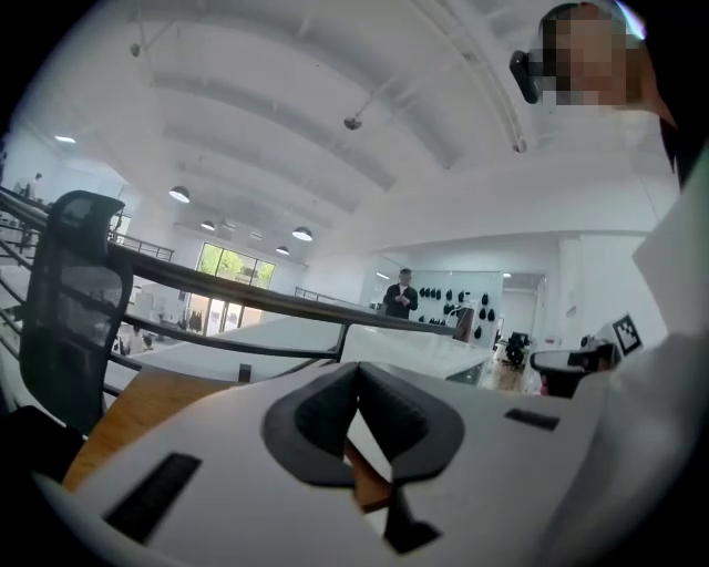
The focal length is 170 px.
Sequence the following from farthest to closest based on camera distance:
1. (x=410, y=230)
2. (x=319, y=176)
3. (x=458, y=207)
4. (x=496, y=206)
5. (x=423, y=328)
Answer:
(x=319, y=176), (x=410, y=230), (x=458, y=207), (x=496, y=206), (x=423, y=328)

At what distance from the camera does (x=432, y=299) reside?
4.15 metres

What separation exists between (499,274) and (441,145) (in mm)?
2860

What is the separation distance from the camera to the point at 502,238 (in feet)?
5.13

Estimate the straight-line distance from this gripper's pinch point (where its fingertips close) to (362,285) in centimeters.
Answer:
386.3

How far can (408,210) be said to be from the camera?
290.7 cm

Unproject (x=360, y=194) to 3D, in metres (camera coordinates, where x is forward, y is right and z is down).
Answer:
(4.026, 0.145, -2.220)

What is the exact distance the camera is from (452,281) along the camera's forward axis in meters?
3.84

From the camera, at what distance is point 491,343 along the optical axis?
2804mm

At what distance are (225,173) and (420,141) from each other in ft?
15.46

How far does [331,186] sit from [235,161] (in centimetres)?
252.0

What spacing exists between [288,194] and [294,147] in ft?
5.43

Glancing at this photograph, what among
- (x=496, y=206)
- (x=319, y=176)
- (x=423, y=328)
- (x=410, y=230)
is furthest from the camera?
(x=319, y=176)

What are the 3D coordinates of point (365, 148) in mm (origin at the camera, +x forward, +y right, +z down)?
(2609, 185, -2426)

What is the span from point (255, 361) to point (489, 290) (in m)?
4.54

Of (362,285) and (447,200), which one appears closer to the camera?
(447,200)

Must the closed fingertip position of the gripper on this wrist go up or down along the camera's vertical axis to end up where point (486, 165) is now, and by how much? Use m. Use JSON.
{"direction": "up", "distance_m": 1.716}

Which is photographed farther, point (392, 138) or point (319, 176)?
point (319, 176)

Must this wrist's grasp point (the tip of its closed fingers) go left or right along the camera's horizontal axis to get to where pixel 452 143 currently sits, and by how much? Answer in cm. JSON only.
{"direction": "right", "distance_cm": 150.7}

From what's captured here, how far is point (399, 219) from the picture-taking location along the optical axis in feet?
9.99

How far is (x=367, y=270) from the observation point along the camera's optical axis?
4.01 meters

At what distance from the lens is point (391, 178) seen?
10.674ft

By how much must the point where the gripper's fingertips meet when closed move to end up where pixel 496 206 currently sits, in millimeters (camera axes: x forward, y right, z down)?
(1487, 1747, -968)

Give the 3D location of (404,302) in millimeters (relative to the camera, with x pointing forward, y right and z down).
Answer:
(2498, 769, 350)

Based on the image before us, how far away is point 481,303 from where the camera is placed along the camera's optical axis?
319.3 cm

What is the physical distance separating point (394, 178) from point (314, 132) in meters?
1.88

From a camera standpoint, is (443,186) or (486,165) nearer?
(486,165)
